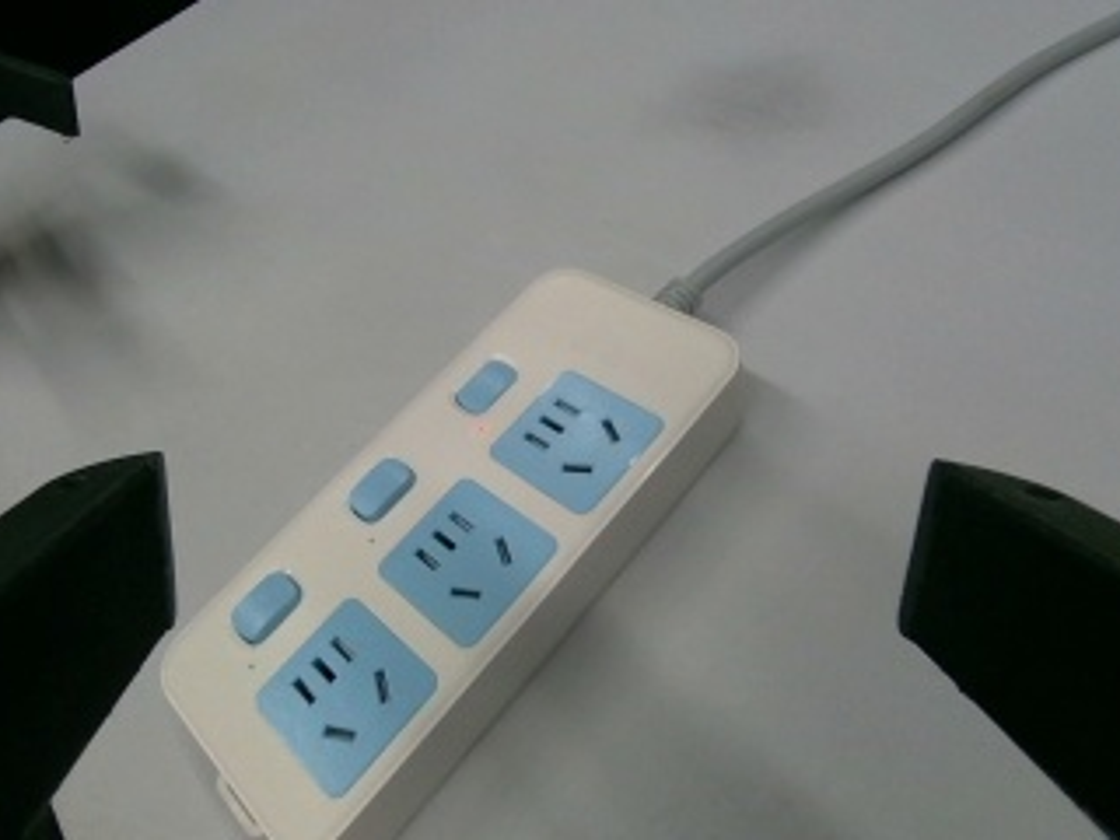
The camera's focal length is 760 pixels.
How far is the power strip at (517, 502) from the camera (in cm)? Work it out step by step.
Actual size ≈ 16.7 cm
Opposite edges: (225, 794), (698, 322)
Apparent size = √((698 - 225)² + (794 - 322)²) = 668 px
Distance = focal length · actual size / apparent size = 760 · 16.7 / 668 = 19.0 cm
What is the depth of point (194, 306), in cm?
32.9
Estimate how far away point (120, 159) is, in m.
0.43
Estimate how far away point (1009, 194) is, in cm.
23.8
